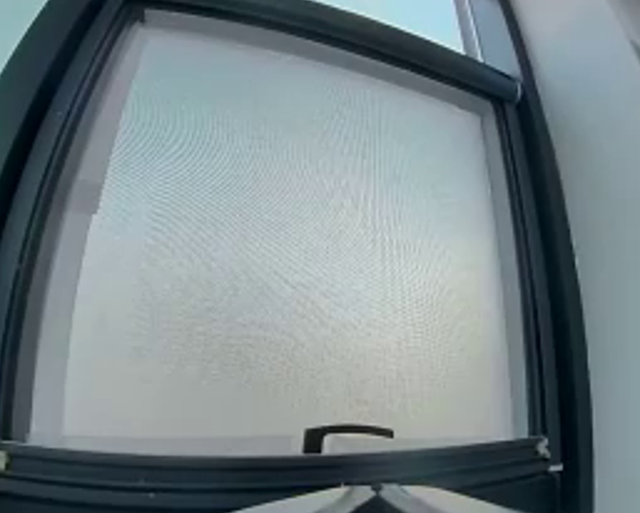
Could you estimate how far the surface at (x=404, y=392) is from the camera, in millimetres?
559 millimetres.

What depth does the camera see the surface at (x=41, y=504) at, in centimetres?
32.8 centimetres.

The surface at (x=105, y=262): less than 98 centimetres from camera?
Yes.

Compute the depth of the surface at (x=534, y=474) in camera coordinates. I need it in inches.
18.9 inches.

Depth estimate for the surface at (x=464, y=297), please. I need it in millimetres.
657 millimetres.

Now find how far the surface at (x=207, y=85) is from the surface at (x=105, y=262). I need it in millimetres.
366 millimetres.

